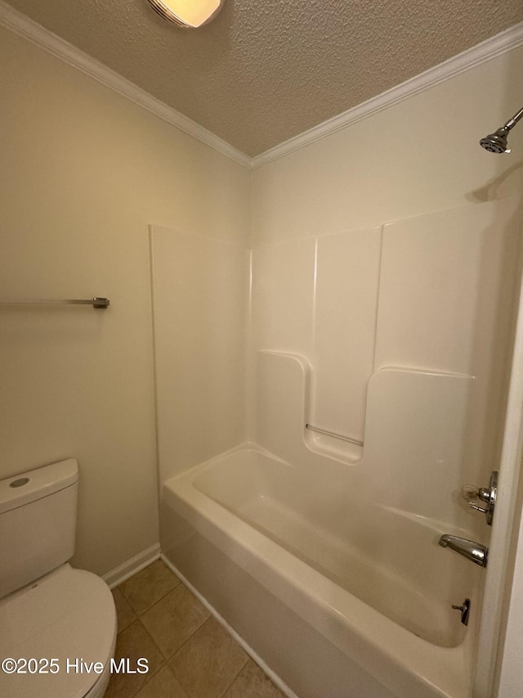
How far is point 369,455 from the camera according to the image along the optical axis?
1398mm

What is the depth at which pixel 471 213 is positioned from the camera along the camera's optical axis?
111 centimetres

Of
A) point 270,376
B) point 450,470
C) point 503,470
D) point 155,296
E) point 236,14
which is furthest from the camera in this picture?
point 270,376

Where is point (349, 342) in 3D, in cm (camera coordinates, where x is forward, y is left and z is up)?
(148, -47, 4)

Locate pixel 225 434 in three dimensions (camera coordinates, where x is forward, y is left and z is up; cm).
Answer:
(187, 24, -58)

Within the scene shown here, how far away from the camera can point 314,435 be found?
168 cm

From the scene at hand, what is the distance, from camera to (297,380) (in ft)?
5.45

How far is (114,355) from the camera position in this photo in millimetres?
1330

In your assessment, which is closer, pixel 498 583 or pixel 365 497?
pixel 498 583

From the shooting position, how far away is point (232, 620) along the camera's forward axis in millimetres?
1212

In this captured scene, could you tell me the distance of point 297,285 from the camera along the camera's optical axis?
1652 mm

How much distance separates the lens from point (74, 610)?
2.98 feet

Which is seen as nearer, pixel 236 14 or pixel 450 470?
pixel 236 14

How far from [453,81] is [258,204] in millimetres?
1091

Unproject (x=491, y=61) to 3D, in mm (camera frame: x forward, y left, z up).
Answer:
(1048, -880, 1098)

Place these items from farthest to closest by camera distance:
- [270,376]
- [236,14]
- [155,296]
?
[270,376] → [155,296] → [236,14]

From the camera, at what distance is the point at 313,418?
5.48ft

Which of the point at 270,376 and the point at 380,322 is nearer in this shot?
the point at 380,322

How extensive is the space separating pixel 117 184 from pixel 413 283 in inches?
57.0

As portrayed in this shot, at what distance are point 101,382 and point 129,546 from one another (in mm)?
924

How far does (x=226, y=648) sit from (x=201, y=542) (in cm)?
41

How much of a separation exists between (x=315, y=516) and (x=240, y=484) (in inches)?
20.2

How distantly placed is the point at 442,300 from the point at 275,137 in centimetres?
131
